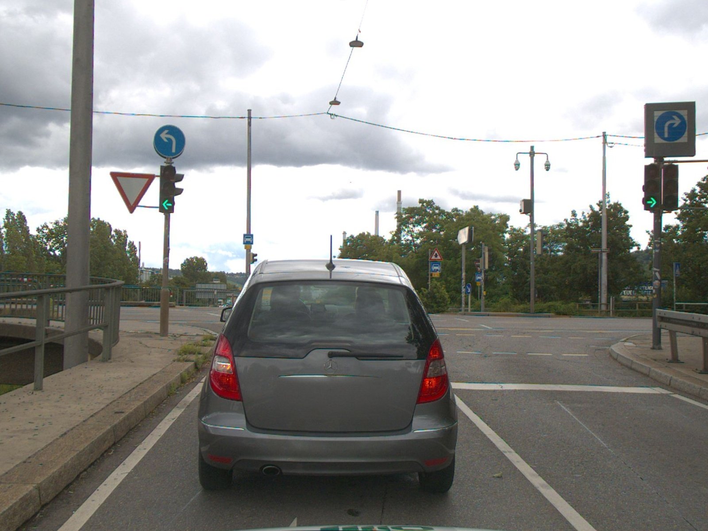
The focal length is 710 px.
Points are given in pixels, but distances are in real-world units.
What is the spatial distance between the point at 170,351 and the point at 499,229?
47.4 meters

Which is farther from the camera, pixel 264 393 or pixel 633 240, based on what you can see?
pixel 633 240

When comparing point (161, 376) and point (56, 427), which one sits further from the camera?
point (161, 376)

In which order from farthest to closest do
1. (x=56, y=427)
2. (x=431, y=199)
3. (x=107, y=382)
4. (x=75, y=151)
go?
(x=431, y=199)
(x=75, y=151)
(x=107, y=382)
(x=56, y=427)

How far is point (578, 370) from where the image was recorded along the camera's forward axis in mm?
11560

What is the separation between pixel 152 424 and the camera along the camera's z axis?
6.76 m

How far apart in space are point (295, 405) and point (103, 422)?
8.06 feet

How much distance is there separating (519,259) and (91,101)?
4604 cm

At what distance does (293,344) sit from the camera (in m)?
4.42

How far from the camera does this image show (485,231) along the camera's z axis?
174 ft

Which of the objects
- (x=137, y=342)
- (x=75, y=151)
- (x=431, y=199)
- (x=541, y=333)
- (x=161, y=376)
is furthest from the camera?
(x=431, y=199)

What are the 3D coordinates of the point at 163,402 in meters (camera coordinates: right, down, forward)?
(-2.05, 1.41, 7.67)

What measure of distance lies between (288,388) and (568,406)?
4892 millimetres

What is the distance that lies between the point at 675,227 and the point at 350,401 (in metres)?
52.3

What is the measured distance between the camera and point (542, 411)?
792 cm

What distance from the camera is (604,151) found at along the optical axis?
46933 millimetres

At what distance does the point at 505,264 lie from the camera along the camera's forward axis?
53.3 m

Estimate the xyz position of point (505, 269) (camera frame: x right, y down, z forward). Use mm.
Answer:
(11052, 283, 52397)

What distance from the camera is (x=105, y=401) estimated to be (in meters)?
6.91

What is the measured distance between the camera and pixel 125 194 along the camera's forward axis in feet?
43.6

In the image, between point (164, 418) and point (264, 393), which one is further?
point (164, 418)

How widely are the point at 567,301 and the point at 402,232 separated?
2614 centimetres

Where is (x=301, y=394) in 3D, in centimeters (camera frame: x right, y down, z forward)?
(-32, 75, 437)
